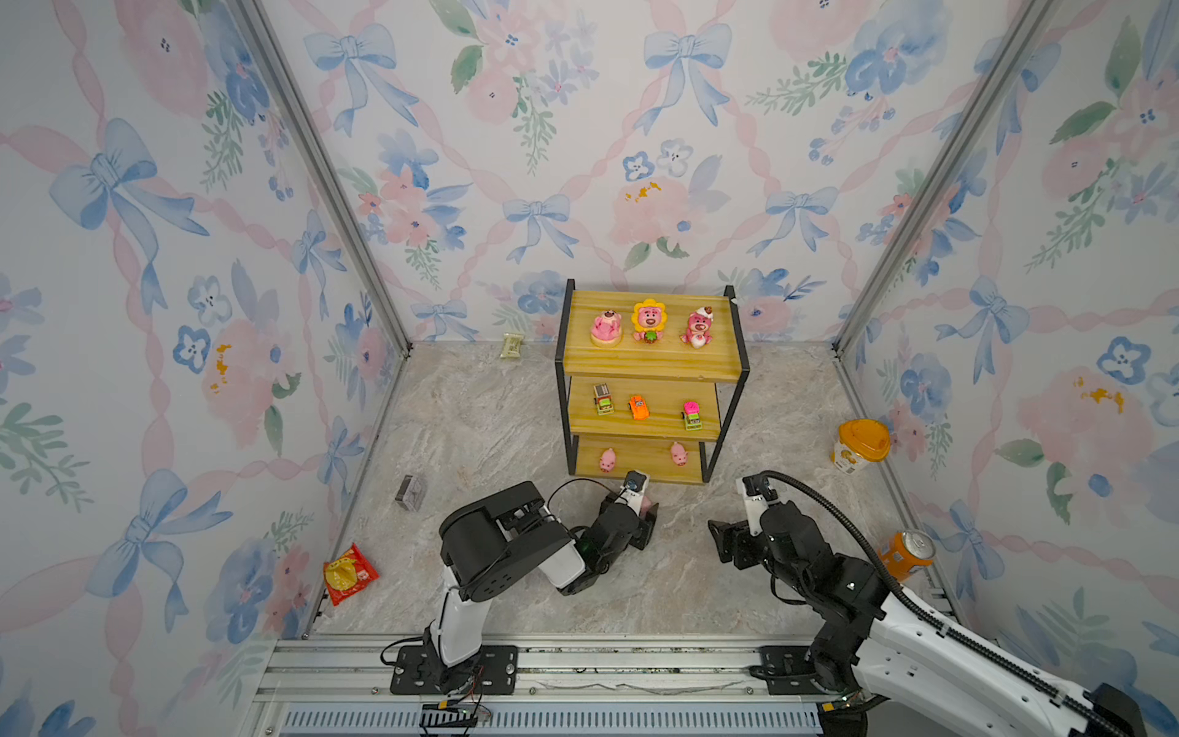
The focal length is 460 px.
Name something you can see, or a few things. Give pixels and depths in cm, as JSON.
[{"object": "pink bear figure lying", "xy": [698, 328], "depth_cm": 71.6}, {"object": "green truck with box", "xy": [602, 393], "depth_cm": 85.5}, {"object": "sunflower pink bear toy", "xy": [649, 317], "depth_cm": 72.1}, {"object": "green truck pink load", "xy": [692, 414], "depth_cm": 83.5}, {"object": "pink bear on round base", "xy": [608, 330], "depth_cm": 72.8}, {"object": "red snack bag", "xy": [351, 572], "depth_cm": 82.2}]
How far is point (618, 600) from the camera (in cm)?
82.9
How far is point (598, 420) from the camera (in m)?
0.857
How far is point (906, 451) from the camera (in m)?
1.014
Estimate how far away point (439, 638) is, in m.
0.609
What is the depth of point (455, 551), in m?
0.507
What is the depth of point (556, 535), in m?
0.529
